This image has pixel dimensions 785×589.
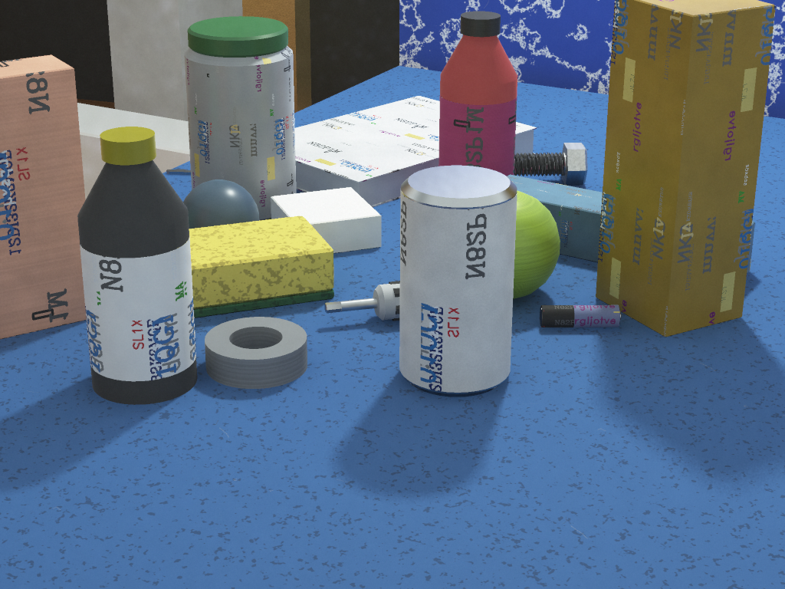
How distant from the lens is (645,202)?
2.961 feet

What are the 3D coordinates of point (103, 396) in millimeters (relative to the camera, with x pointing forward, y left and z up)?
(831, 167, -59)

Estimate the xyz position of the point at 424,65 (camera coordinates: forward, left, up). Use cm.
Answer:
(156.2, -3.5, 24.9)

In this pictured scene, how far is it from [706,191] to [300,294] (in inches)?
10.70

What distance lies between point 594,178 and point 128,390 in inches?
20.48

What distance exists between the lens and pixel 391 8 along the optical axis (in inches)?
162.84

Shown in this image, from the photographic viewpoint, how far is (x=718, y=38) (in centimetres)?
84.6

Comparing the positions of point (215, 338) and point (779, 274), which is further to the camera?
point (779, 274)

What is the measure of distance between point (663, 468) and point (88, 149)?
2.109 metres

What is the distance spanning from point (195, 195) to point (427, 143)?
0.267 metres

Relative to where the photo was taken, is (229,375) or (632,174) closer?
(229,375)

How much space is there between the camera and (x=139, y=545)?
691 mm

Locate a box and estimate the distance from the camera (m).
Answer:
(682, 159), 0.865 m

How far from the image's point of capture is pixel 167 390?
82.7cm

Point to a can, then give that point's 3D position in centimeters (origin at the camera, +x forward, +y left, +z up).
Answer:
(456, 279), at (80.1, -3.6, 0.8)

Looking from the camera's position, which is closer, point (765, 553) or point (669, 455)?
point (765, 553)

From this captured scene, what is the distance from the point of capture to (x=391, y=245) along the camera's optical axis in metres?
1.059

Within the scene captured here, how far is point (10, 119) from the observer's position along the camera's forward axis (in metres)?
0.860

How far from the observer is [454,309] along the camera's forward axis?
0.809m
